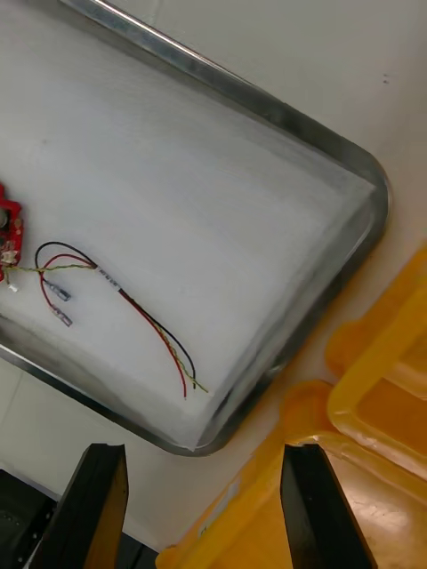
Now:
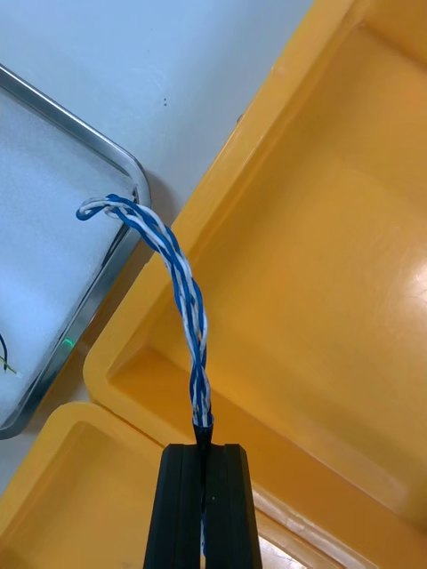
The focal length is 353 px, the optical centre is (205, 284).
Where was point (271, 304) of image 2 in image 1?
out of view
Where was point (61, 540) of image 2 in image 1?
[242, 539]
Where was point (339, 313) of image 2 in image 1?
out of view
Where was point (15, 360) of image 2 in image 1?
[202, 378]
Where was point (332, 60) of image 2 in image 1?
out of view
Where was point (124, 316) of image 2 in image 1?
[387, 345]
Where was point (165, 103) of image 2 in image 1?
[386, 81]
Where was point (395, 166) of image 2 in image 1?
out of view
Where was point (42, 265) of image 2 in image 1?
[233, 279]
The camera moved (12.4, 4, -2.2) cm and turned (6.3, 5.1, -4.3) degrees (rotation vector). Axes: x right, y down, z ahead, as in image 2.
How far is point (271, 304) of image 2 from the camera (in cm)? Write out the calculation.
Same point in image 1: out of view, so can't triangulate
Depth ≈ 26.1 cm
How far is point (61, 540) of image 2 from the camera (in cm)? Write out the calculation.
Same point in image 1: (242, 539)
Lens distortion: too large to triangulate
Depth ≈ 33.0 cm
